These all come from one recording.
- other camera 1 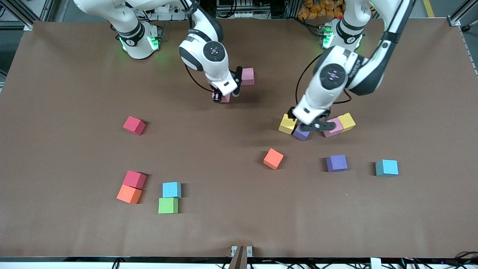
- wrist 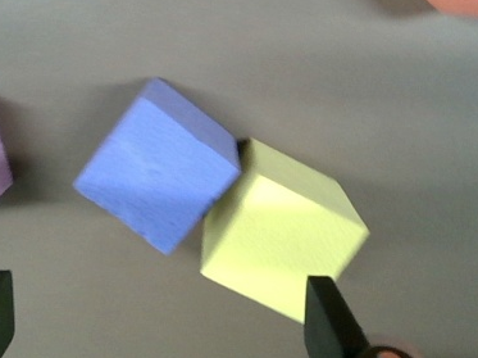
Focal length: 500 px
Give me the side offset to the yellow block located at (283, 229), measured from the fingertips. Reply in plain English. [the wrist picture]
Roughly 5.5cm to the right.
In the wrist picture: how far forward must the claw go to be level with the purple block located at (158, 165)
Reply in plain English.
Something like 7.7cm.
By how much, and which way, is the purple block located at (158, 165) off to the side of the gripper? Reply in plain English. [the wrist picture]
0.6cm to the left, roughly.
